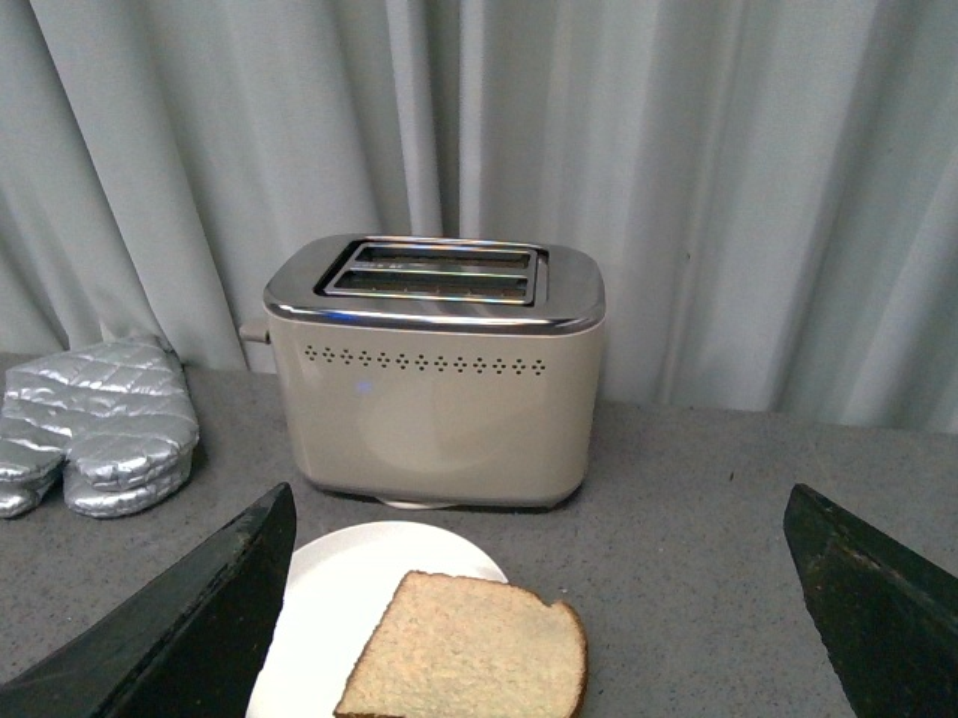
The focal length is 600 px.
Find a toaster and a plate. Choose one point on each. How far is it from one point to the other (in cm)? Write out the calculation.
Toaster: pixel (440, 376), depth ≈ 41.8 cm
Plate: pixel (339, 597), depth ≈ 42.0 cm
Difference in the image plane ≈ 17.3 cm
Depth difference = 42.0 - 41.8 = 0.2 cm
Distance = √(difference in the image plane² + depth difference²) = √(17.3² + 0.2²) = 17.3 cm
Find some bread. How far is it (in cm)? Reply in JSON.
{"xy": [472, 651], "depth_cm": 35.5}
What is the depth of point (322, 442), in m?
0.468
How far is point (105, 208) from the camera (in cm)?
60.0
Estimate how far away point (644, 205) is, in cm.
54.2
